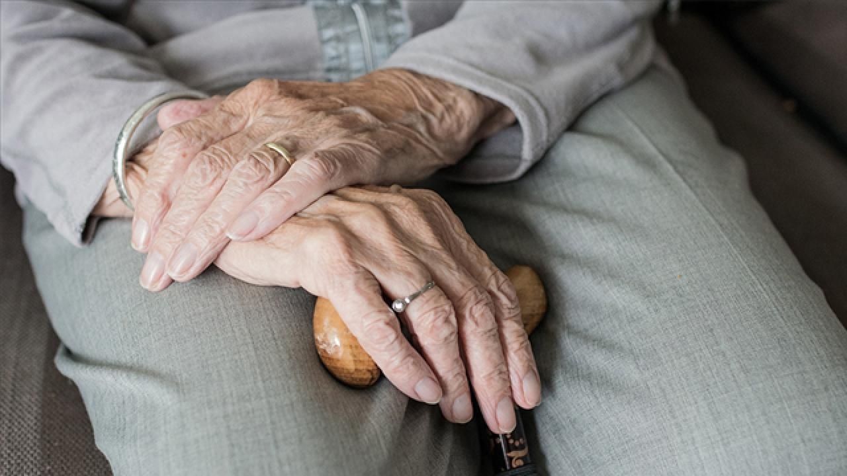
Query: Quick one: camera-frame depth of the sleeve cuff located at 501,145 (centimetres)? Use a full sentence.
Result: From where the picture was taken, the sleeve cuff located at 501,145 is about 49.9 centimetres away.
